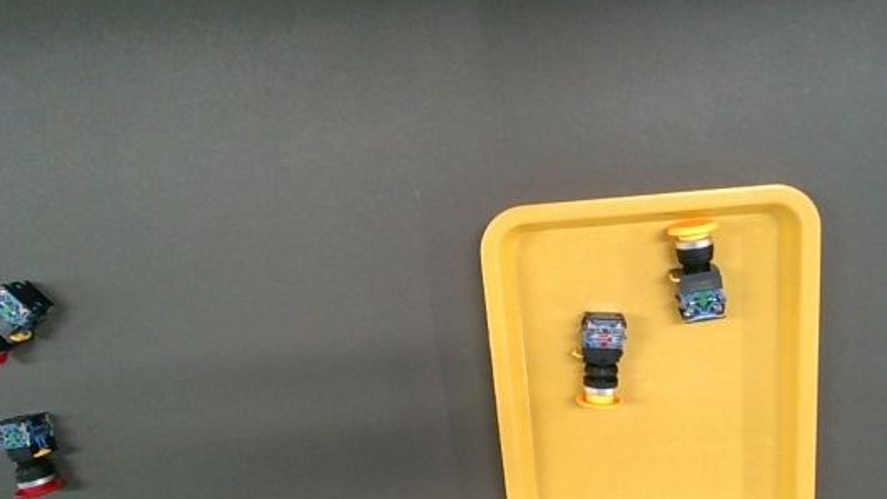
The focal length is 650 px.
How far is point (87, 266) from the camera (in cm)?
57.9
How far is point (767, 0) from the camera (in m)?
0.485
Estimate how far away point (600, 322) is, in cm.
52.9
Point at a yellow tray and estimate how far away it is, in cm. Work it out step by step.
Pixel: (705, 449)
Edges: (495, 389), (815, 373)
Apparent size = √((815 - 495)² + (389 - 373)²) = 320 px
Physical size ≈ 26.5 cm
Depth = focal length × physical size / apparent size = 650 × 26.5 / 320 = 53.8 cm
